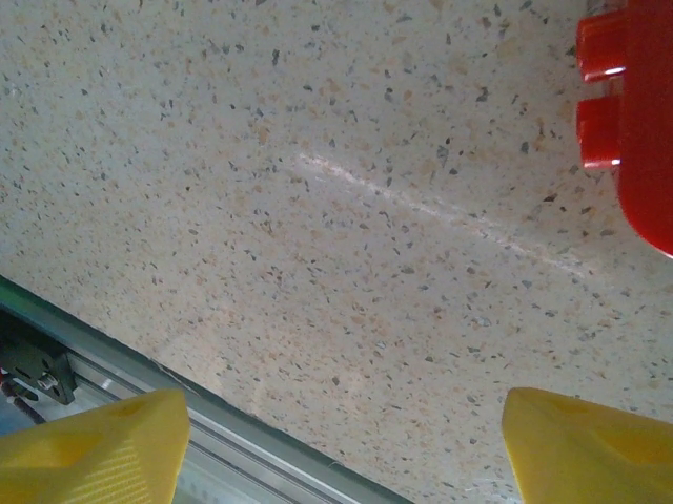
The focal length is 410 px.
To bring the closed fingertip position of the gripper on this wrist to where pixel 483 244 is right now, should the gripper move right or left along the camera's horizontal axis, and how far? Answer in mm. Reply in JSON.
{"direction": "right", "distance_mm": 42}

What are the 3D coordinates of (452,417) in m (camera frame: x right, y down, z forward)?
(0.047, 0.066, 0.166)

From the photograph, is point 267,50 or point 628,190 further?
point 267,50

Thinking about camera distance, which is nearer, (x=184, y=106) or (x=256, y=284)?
(x=184, y=106)

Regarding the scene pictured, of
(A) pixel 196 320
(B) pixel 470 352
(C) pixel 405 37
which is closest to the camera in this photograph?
(C) pixel 405 37

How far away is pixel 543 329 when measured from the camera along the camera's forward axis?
129 millimetres

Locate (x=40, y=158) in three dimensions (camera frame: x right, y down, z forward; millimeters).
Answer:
(-137, -45, 187)

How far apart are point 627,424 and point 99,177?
7.80 inches

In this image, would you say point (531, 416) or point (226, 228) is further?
point (226, 228)

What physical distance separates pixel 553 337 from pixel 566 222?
0.041m

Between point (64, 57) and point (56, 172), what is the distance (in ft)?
0.194

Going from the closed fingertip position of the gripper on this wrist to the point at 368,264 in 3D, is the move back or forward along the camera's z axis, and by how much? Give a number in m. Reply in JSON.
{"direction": "forward", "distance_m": 0.050}

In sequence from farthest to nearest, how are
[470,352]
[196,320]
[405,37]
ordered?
[196,320] → [470,352] → [405,37]

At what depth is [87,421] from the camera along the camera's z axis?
7.3cm

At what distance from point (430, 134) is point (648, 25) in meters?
0.056

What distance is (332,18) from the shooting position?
0.350ft

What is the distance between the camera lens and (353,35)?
107mm

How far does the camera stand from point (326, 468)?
0.242 m

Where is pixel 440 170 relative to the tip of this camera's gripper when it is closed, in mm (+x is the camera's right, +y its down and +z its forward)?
(27, -59, 23)

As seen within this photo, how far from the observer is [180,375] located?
0.801 feet

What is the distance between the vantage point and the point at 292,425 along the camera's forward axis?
0.218m

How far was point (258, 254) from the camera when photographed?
6.40 inches

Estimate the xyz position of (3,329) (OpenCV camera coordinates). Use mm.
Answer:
(-243, 53, 296)

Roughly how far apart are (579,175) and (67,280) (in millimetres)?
257

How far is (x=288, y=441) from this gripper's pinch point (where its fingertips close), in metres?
0.176

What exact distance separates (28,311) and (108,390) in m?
0.080

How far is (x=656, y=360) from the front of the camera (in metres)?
0.119
